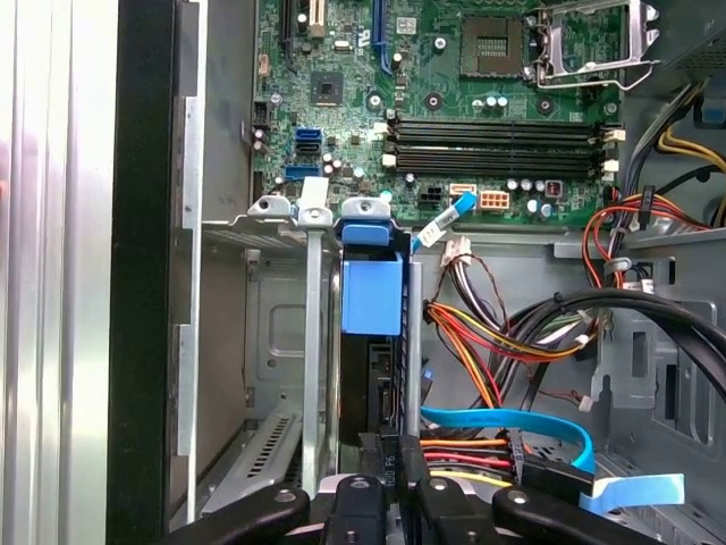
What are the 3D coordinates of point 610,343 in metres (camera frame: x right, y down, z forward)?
(0.144, 0.038, 0.258)

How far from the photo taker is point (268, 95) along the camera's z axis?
30.0 cm

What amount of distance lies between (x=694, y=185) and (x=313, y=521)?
13.39 inches

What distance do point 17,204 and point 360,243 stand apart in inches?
11.66

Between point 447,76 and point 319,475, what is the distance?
25.9 centimetres

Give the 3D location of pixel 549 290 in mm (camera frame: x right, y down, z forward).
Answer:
(130, 8, 312)

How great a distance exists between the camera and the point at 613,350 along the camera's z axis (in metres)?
0.258

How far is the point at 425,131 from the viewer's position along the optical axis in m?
0.294

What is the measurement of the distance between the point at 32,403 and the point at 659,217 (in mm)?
438

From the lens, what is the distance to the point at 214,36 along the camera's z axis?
0.770ft

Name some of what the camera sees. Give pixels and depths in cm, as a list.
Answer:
- disk [372, 298]: 16.0 cm

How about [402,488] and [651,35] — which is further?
[651,35]

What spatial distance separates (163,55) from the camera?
0.145 m

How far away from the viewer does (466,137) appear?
0.295 meters

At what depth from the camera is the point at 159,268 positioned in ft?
0.474

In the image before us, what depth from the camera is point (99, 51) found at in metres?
0.317

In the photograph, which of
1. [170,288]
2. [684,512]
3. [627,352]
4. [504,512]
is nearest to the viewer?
[504,512]

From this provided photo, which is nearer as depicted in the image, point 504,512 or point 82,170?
point 504,512
